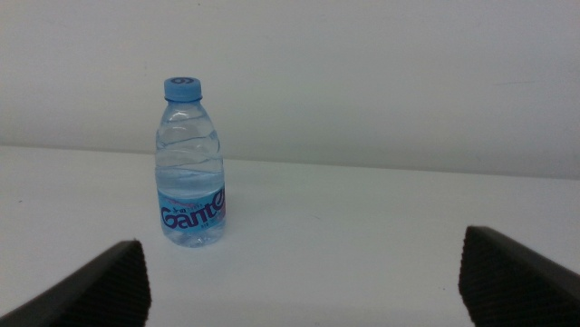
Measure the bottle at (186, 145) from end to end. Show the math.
Real span: about 17.0 cm
Endpoints: (181, 78), (195, 246)
Apparent span = sqrt((195 - 181)^2 + (246 - 78)^2) = 169 px
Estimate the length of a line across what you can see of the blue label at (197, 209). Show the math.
Real span: about 6.5 cm
Endpoints: (161, 212), (225, 208)
Apparent span = sqrt((225 - 161)^2 + (212 - 208)^2) = 64 px
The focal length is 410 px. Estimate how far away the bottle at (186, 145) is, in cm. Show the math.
Distance = focal length * real span / apparent span = 410 * 17.0 / 169 = 41.2 cm
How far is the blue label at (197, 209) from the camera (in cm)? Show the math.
Distance = focal length * real span / apparent span = 410 * 6.5 / 64 = 41.6 cm
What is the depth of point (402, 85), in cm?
60.2
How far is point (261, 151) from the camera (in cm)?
65.6
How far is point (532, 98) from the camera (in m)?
0.603
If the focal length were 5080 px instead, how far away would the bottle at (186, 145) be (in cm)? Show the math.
Distance = focal length * real span / apparent span = 5080 * 17.0 / 169 = 511.0 cm
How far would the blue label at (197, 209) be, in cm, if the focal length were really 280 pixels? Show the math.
Distance = focal length * real span / apparent span = 280 * 6.5 / 64 = 28.4 cm
